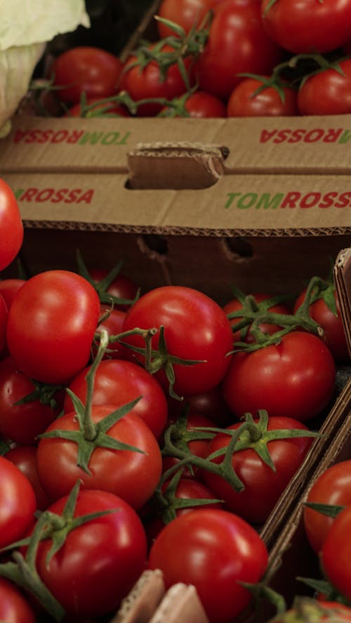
would the tomato seen at (95,556) be more than 6 inches across
(Y/N) Answer: N
Which is farther from the spot the photo was taken from, the cardboard flap seen at (175,165) or the tomato on the vine seen at (53,326)? Answer in a sentence. Answer: Checking the cardboard flap seen at (175,165) against the tomato on the vine seen at (53,326), the farther from the camera turns out to be the cardboard flap.
Measure longest side of the red tomato seen at (102,460). Round it. Answer in a sentence. Answer: Based on the photo, the length of the red tomato seen at (102,460) is estimated at 3 inches.
Is the width of the tomato on the vine seen at (53,326) above 5 inches? (Y/N) Answer: N
For this image, determine the depth of the tomato seen at (95,556). Round it. Answer in a sentence. Answer: From the look of it, the tomato seen at (95,556) is 27 inches from the camera.
Measure the cardboard flap seen at (175,165) for me, longest side. Round it. Answer in a sentence. Answer: The longest visible dimension of the cardboard flap seen at (175,165) is 3 inches.
